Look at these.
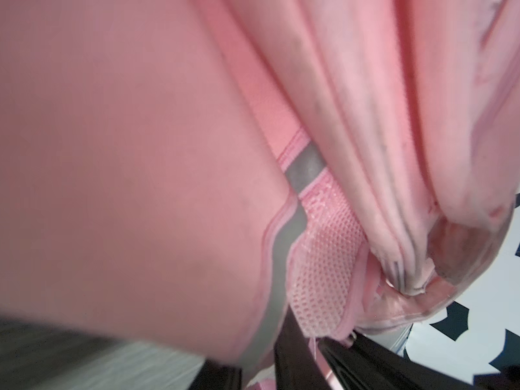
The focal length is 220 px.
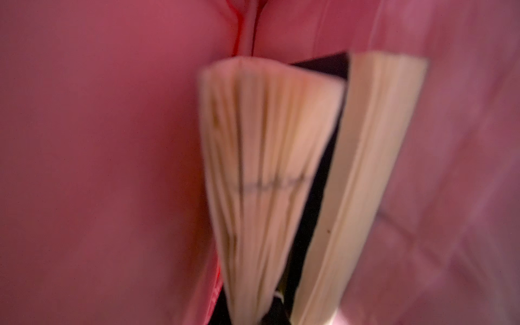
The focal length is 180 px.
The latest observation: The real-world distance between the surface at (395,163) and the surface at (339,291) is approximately 66 millimeters.
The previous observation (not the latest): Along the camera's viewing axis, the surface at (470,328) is 596 millimeters out.
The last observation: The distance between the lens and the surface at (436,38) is 54 millimeters.
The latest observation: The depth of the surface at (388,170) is 66 millimeters.
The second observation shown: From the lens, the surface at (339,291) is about 91 millimeters away.
